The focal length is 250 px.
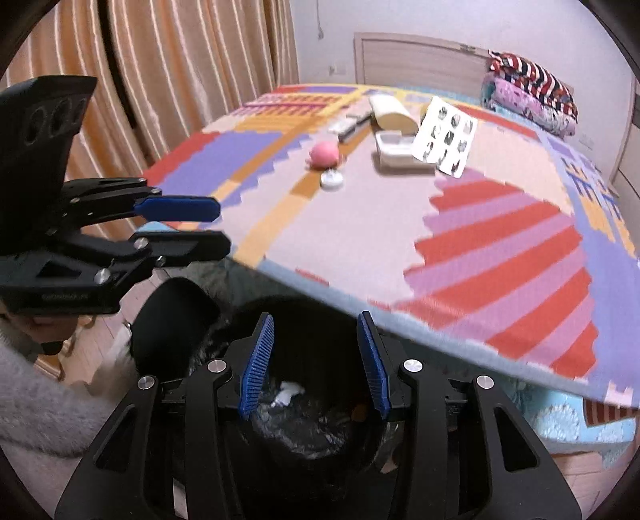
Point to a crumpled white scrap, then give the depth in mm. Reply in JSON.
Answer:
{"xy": [286, 392], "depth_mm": 355}

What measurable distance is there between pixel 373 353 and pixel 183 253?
0.097m

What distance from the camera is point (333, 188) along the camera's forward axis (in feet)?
0.719

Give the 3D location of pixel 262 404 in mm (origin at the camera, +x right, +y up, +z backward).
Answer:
(-94, -234, -347)

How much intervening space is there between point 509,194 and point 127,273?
12.04 inches

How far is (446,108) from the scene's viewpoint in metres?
0.217

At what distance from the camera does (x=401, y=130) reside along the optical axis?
26.8cm

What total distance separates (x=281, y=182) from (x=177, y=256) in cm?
15.5

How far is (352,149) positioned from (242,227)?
157 millimetres

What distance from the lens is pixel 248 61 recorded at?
1.270 meters

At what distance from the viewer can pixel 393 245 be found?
171 mm

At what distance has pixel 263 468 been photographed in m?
0.222

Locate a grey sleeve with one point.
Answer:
(40,400)

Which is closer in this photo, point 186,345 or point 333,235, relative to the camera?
point 333,235

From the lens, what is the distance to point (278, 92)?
495 millimetres

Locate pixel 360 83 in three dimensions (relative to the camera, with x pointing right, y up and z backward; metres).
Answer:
(0.348, 1.510, -1.678)

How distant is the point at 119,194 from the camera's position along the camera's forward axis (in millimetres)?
117

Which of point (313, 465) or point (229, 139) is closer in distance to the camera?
point (313, 465)

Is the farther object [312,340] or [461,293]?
[312,340]
